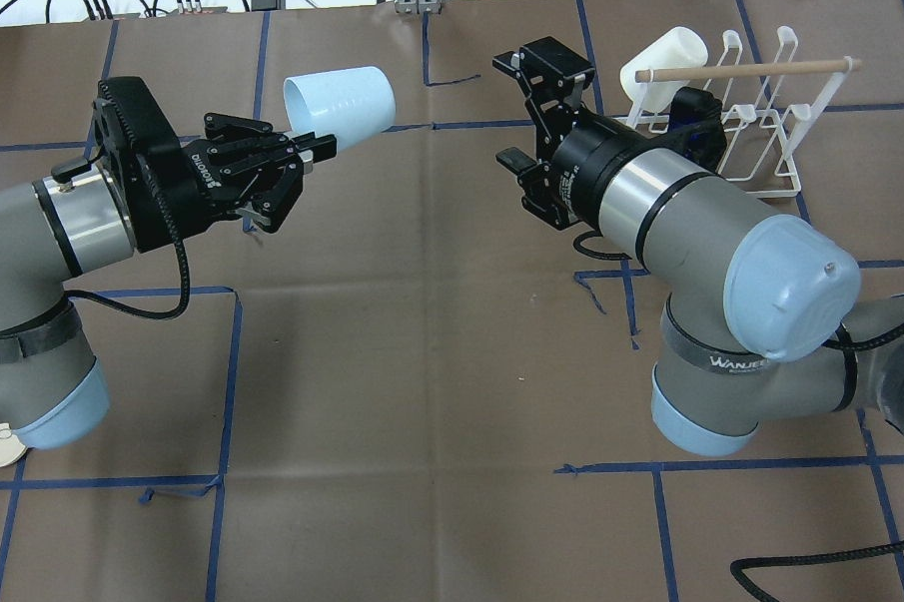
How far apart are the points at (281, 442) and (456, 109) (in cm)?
51.8
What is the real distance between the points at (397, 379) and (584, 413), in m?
0.222
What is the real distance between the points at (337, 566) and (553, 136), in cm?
50.2
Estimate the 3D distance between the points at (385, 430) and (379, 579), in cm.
15.9
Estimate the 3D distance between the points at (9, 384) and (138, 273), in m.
0.419
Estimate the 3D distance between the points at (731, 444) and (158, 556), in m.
0.602
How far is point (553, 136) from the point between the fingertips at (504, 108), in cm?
9.4
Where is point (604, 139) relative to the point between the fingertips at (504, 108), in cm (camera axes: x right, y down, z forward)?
5.4, 5.6, -12.9
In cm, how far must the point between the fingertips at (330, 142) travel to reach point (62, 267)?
23.8
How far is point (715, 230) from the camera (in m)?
0.413
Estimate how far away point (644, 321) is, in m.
0.842
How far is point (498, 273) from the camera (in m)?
0.882
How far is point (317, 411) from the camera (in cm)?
82.5
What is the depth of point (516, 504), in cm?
76.8
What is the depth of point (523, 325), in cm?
85.5
